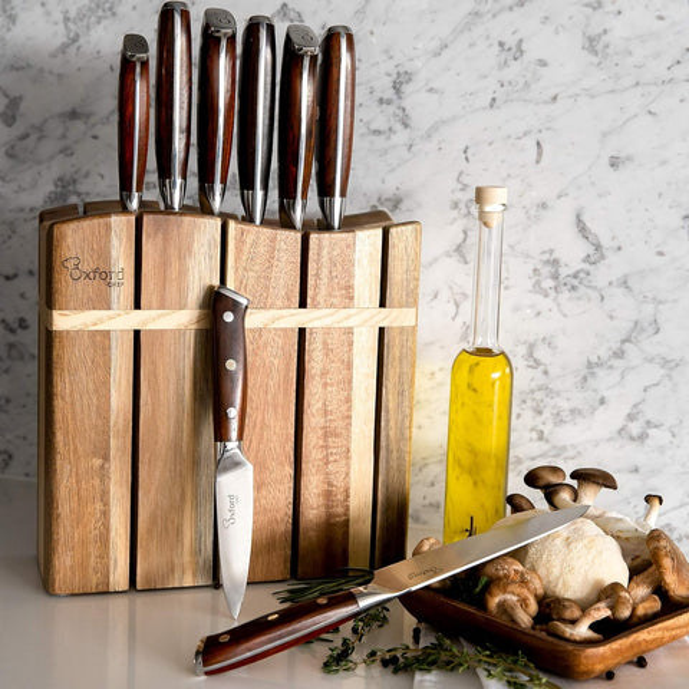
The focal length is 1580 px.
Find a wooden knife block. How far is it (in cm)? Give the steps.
Location: (167, 395)
Endpoints: (40, 455), (414, 329)
Size in the image = sqrt((414 - 40)^2 + (455 - 329)^2) = 395 px
True size ≈ 24.4 cm
Depth = focal length * true size / size in the image = 1580 * 24.4 / 395 = 97.6 cm
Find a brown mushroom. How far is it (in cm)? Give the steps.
Location: (580, 625)
Endpoints: (551, 633), (610, 613)
Size in the image = sqrt((610 - 551)^2 + (633 - 613)^2) = 62 px
True size ≈ 3.5 cm
Depth = focal length * true size / size in the image = 1580 * 3.5 / 62 = 89.2 cm
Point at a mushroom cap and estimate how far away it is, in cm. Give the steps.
Location: (594, 477)
Endpoints: (572, 472), (616, 483)
Size in the image = sqrt((616 - 572)^2 + (483 - 472)^2) = 45 px
True size ≈ 2.9 cm
Depth = focal length * true size / size in the image = 1580 * 2.9 / 45 = 101.8 cm
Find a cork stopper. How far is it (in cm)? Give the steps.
Location: (490, 204)
Endpoints: (490, 226), (491, 187)
Size in the image = sqrt((491 - 490)^2 + (226 - 187)^2) = 39 px
True size ≈ 2.5 cm
Depth = focal length * true size / size in the image = 1580 * 2.5 / 39 = 101.3 cm
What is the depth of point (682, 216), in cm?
110.8
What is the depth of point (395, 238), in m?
0.992
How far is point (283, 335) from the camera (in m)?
0.981
